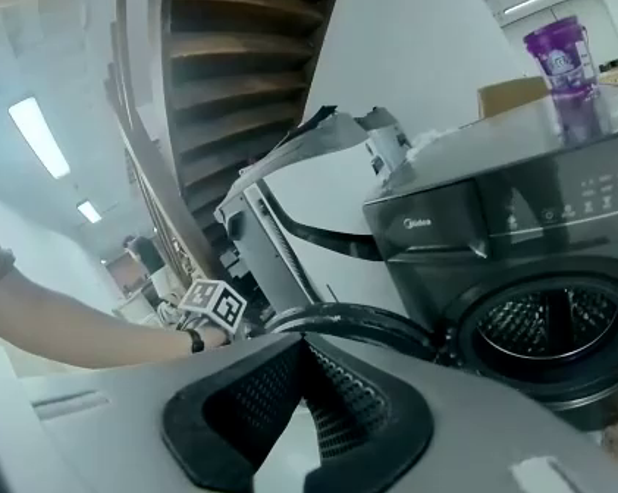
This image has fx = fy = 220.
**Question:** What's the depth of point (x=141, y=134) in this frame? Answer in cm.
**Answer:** 119.1

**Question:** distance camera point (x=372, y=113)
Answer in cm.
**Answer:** 118.6

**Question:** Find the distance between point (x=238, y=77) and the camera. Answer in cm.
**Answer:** 117.8

